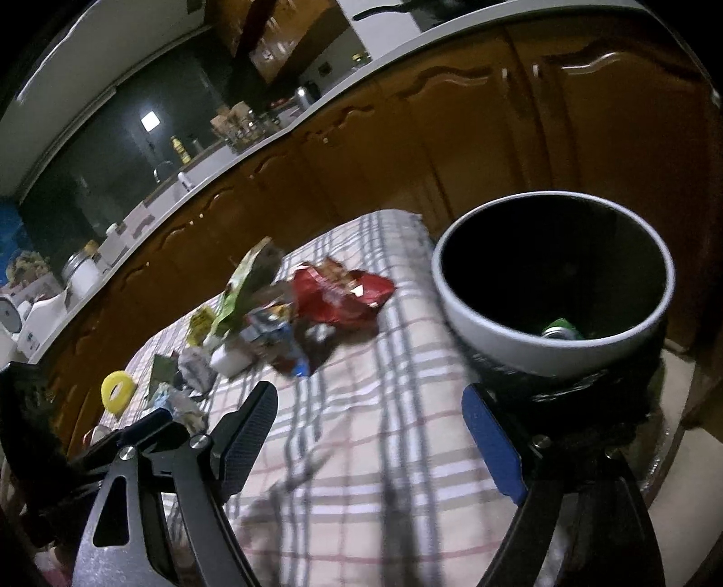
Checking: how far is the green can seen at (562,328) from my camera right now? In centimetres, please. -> approximately 24.6 centimeters
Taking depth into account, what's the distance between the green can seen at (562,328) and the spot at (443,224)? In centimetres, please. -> approximately 76.4 centimeters
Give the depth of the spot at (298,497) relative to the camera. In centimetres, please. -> approximately 14.5 centimeters
